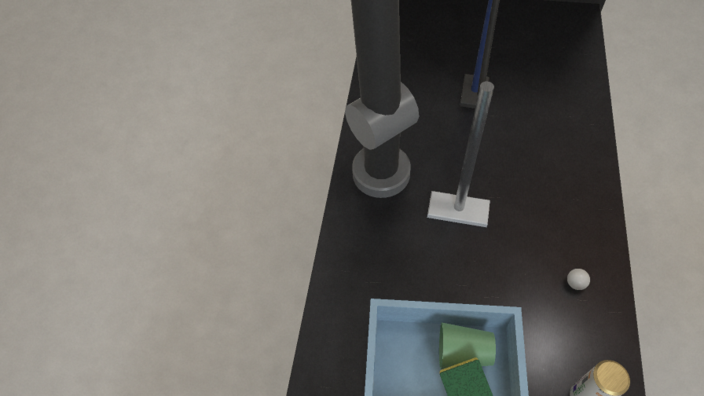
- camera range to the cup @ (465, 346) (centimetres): 94.5
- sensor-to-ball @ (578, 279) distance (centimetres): 104.1
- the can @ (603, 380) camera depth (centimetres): 85.0
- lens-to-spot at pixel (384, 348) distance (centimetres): 102.2
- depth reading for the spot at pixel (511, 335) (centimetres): 99.0
